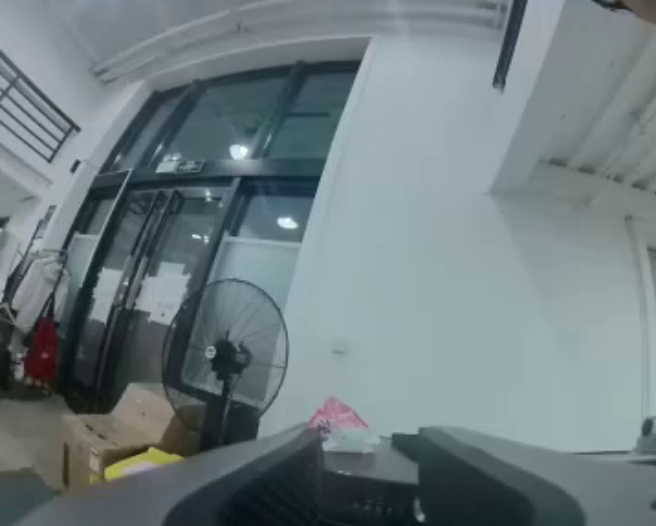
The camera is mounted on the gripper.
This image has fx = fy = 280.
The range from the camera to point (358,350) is 5 feet.
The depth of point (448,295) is 5 feet.
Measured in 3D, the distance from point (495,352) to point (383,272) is 3 feet.
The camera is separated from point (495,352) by 4 feet.
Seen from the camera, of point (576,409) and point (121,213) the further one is point (121,213).
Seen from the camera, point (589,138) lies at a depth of 4 feet.
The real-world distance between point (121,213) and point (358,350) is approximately 9 feet.
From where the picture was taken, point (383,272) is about 5 feet away.
